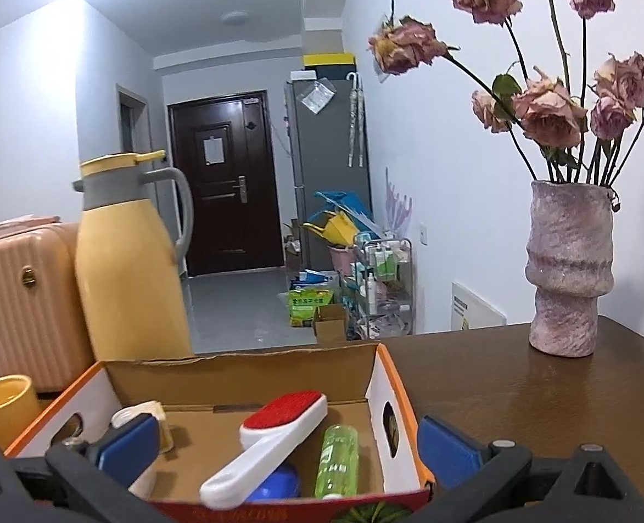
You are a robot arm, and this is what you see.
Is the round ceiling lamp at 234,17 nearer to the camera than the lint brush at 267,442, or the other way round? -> lint brush
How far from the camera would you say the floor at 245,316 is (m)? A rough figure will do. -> 3.2
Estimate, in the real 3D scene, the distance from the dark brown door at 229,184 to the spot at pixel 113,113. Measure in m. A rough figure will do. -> 1.7
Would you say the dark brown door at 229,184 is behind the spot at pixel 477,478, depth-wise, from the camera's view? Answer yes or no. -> yes
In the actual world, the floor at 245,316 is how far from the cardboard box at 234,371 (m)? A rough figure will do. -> 2.9
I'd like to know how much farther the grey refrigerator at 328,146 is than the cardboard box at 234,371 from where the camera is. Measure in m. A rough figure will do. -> 2.5
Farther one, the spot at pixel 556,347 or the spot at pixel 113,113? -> spot at pixel 113,113
